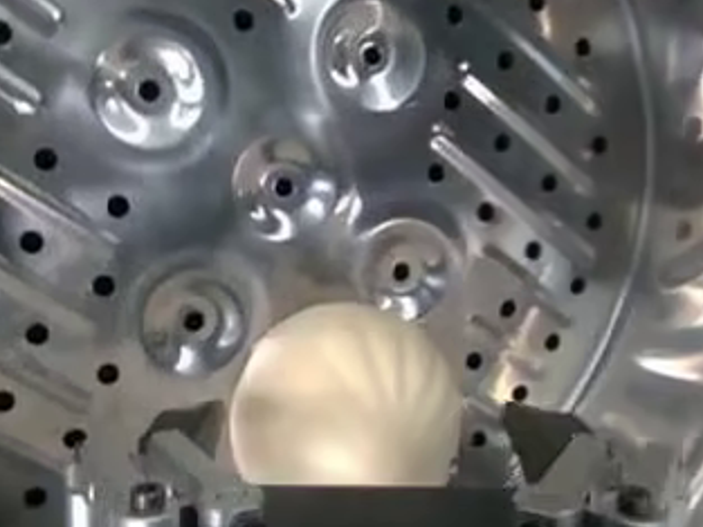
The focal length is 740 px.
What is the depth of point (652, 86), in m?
0.262
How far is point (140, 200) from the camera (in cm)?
22.5
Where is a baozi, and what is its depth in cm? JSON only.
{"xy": [344, 400], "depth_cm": 23.5}
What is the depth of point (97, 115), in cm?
21.7
